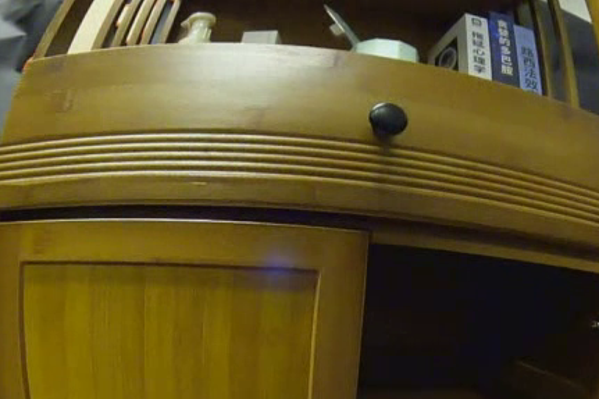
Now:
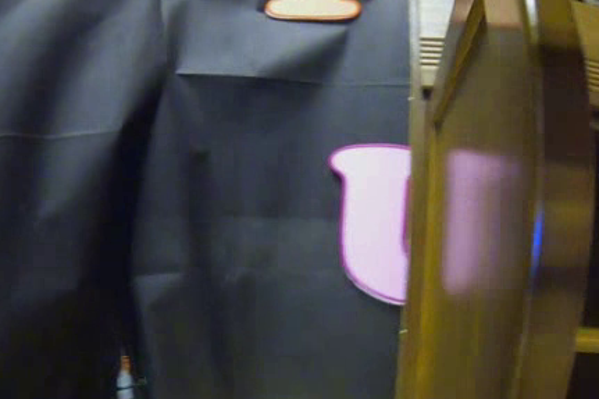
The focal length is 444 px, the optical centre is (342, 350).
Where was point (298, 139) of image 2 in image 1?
hidden
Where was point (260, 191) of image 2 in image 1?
out of view
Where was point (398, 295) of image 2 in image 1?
hidden
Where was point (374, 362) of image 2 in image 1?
out of view
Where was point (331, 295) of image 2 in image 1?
hidden
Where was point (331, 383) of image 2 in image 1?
out of view
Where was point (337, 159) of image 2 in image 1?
hidden
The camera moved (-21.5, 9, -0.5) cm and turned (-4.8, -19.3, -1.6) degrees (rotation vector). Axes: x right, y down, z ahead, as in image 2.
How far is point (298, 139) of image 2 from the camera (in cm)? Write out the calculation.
Match in image 1: hidden, so can't triangulate
Estimated depth ≈ 62.2 cm
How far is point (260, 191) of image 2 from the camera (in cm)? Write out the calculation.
Match in image 1: out of view, so can't triangulate
Estimated depth ≈ 63.2 cm
